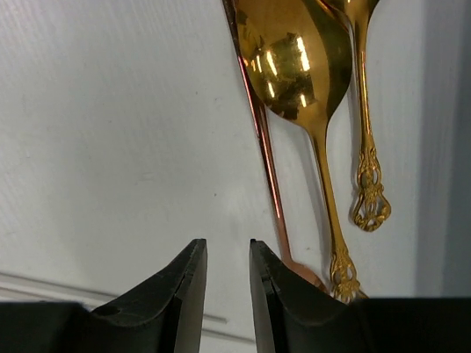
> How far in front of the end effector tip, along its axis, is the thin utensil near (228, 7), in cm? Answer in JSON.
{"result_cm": 6.7}
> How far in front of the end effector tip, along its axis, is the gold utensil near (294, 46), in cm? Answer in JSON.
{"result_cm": 5.5}
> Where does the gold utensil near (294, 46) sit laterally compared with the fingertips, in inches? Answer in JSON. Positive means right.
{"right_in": 1.1}
